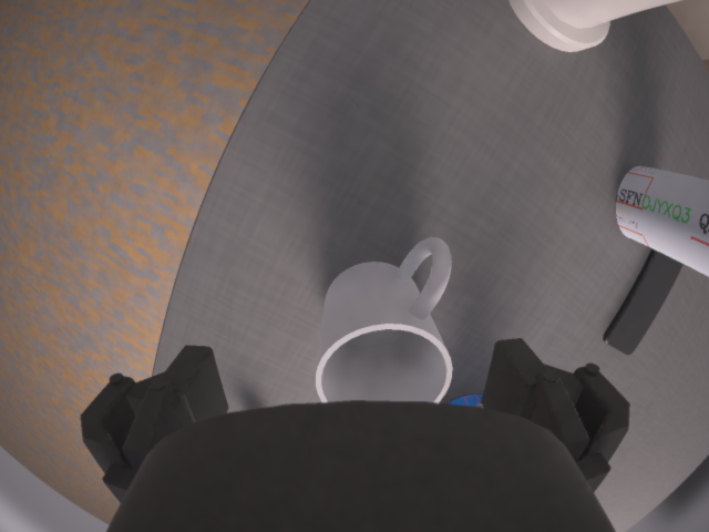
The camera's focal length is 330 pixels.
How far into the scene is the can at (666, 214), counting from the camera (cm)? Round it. 15 centimetres
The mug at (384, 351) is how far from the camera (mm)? 237 millimetres
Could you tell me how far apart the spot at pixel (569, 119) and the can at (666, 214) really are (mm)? 101 millimetres
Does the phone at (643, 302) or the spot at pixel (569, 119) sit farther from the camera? The phone at (643, 302)
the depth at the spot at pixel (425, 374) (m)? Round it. 0.19 metres
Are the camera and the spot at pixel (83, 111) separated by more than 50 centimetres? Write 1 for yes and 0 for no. 1
